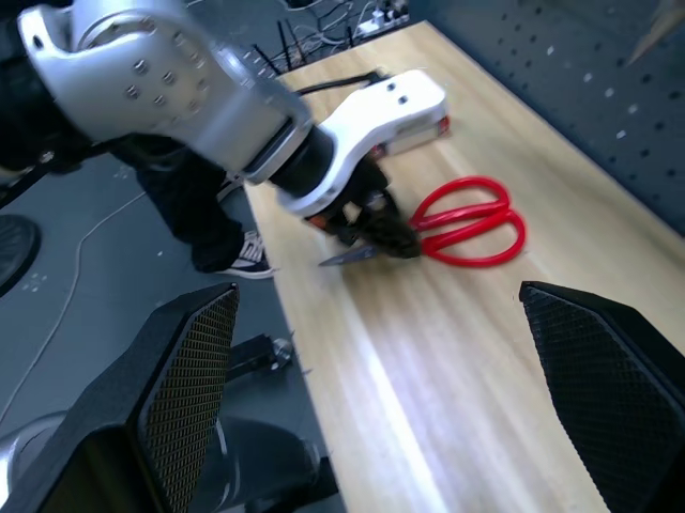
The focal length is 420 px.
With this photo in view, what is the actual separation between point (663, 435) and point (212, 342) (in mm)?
76

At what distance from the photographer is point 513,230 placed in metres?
0.330

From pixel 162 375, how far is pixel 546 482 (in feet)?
0.793

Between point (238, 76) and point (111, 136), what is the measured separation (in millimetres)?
70

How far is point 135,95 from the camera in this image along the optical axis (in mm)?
191

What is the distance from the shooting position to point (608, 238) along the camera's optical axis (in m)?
0.305

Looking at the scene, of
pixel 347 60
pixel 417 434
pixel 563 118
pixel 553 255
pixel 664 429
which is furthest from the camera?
pixel 347 60

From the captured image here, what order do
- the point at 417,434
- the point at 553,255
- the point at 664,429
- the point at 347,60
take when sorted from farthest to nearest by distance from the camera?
the point at 347,60, the point at 553,255, the point at 417,434, the point at 664,429

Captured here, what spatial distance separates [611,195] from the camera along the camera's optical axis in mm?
325

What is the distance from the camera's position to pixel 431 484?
242 millimetres

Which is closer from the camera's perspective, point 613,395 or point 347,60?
point 613,395

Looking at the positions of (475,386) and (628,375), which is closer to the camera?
(628,375)

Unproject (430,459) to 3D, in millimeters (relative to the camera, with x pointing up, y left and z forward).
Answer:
(-119, -53, 249)

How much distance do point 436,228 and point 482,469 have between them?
184mm

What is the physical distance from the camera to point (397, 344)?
0.293 meters

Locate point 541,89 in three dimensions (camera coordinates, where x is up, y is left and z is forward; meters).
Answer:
(0.168, -0.197, 0.411)

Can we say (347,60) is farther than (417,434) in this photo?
Yes

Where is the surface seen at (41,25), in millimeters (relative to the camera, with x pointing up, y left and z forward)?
(100, 128, 175)

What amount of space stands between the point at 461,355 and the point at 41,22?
0.938ft

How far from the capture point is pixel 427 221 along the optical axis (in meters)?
0.349

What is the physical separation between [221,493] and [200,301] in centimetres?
34.5

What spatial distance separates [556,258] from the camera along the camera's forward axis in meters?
0.305

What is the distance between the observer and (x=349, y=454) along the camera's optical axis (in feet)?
0.854
